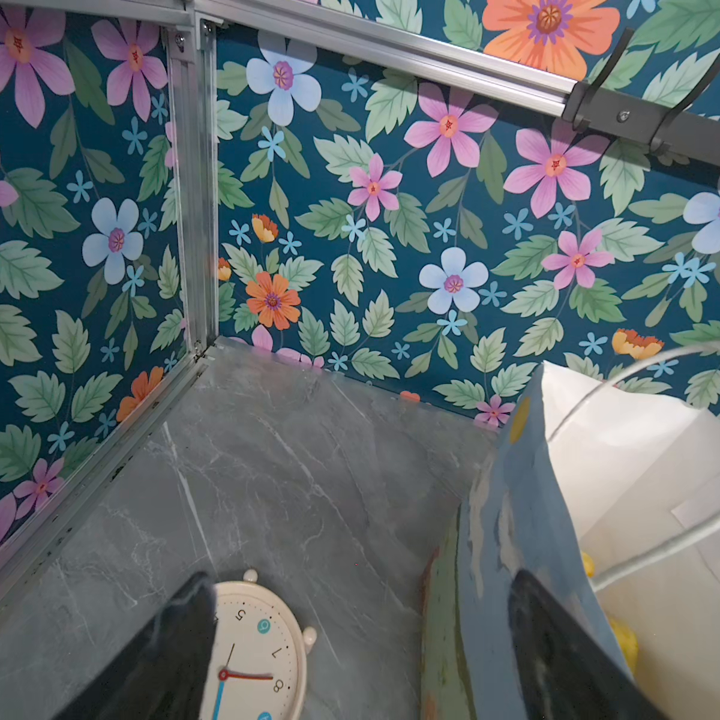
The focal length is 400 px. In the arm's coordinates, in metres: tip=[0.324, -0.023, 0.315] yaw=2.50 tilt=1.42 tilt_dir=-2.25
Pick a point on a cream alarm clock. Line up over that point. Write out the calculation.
Cream alarm clock: pixel (254, 642)
Going straight down, the gripper lands: below the image
Error right in the image ≈ -0.024 m
Error up in the image ≈ 0.093 m
Image right, in the arm's axes = (cos(yaw), sin(yaw)) = (cos(2.50), sin(2.50)) = (-0.801, 0.598)
Image up, in the arm's axes = (-sin(yaw), cos(yaw)) = (-0.598, -0.801)
Move = error right * image right + error up * image up = -0.024 * (-0.801, 0.598) + 0.093 * (-0.598, -0.801) = (-0.036, -0.089) m
Target = tip + move = (0.324, -0.023) + (-0.036, -0.089) = (0.288, -0.112) m
Distance to move = sqrt((-0.036)^2 + (-0.089)^2) = 0.096 m
Lined up to begin with (within 0.02 m)? 0.096 >= 0.02, so no
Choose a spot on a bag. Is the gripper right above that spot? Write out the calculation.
Bag: pixel (685, 468)
Going straight down, the gripper lands: below the image
Error right in the image ≈ 0.228 m
Error up in the image ≈ 0.127 m
Image right, in the arm's axes = (cos(yaw), sin(yaw)) = (cos(2.50), sin(2.50)) = (-0.801, 0.598)
Image up, in the arm's axes = (-sin(yaw), cos(yaw)) = (-0.598, -0.801)
Move = error right * image right + error up * image up = 0.228 * (-0.801, 0.598) + 0.127 * (-0.598, -0.801) = (-0.259, 0.035) m
Target = tip + move = (0.324, -0.023) + (-0.259, 0.035) = (0.065, 0.012) m
Distance to move = sqrt((-0.259)^2 + 0.035^2) = 0.261 m
Lined up (within 0.02 m)? 0.261 >= 0.02, so no
